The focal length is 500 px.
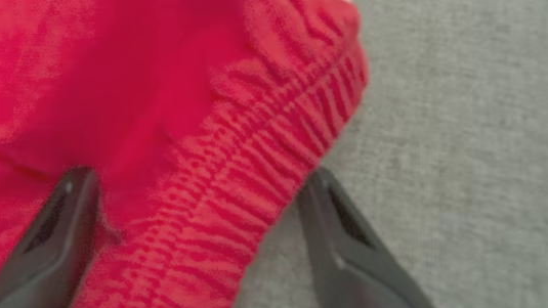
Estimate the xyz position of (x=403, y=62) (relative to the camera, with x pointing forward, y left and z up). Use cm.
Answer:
(12.6, -3.1, 2.2)

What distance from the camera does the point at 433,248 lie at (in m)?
0.101

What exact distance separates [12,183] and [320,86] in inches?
2.58

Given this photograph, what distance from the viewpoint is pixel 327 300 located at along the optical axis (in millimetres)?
85

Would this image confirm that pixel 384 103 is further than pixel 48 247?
Yes

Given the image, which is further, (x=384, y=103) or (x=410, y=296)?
(x=384, y=103)

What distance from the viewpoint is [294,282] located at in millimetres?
93

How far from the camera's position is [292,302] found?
9.1 centimetres

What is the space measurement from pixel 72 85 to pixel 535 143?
0.327 ft

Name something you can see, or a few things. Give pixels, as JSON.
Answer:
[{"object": "elastic waistband", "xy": [211, 204]}]

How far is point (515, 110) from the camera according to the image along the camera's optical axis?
0.122 metres

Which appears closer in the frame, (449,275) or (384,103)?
(449,275)

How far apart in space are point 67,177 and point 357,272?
57 mm

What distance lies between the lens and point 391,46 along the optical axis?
0.425ft

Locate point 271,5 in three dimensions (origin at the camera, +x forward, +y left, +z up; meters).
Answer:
(0.094, 0.000, 0.028)

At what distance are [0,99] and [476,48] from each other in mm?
113

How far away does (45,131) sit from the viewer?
0.096 m

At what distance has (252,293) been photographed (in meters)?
0.091
